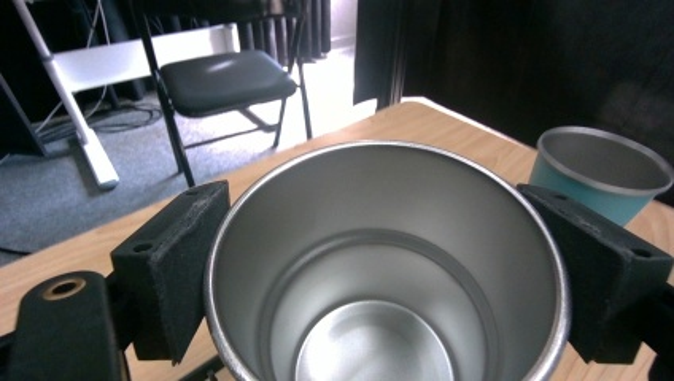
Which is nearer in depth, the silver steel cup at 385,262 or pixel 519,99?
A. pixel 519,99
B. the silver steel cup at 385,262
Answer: B
